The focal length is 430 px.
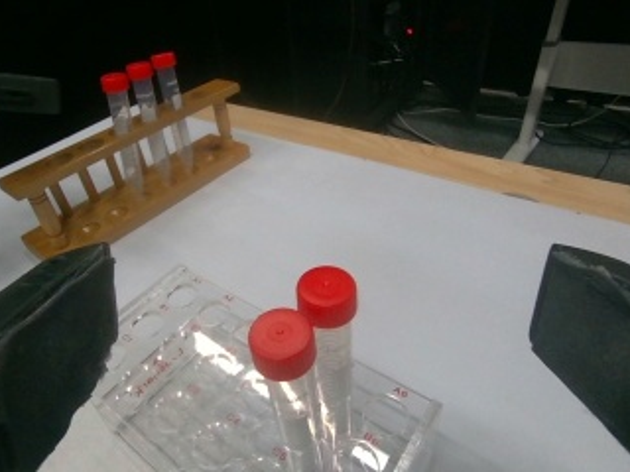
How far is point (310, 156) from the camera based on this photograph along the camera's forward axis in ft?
1.577

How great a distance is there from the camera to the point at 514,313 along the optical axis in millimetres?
294

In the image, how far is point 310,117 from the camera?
1.718 meters

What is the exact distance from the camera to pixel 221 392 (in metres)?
0.180

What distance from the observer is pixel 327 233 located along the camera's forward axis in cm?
37.2

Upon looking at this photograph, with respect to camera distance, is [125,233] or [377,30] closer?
[125,233]

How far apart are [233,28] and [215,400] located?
169.7 cm

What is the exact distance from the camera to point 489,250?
34.4 centimetres

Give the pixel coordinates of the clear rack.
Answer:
[188,392]

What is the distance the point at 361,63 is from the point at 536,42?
0.869 m

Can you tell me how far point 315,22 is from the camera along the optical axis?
147.2 centimetres

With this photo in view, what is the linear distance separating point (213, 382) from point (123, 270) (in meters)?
0.206

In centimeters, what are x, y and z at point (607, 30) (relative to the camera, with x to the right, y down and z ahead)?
(103.9, -73.6, 161.1)

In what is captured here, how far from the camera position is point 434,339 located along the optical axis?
0.923ft

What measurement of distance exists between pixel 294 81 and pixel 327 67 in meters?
0.144

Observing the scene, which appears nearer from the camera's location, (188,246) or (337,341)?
(337,341)

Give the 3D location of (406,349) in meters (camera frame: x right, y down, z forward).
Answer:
(0.057, 0.071, 0.276)

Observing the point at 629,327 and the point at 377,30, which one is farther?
the point at 377,30
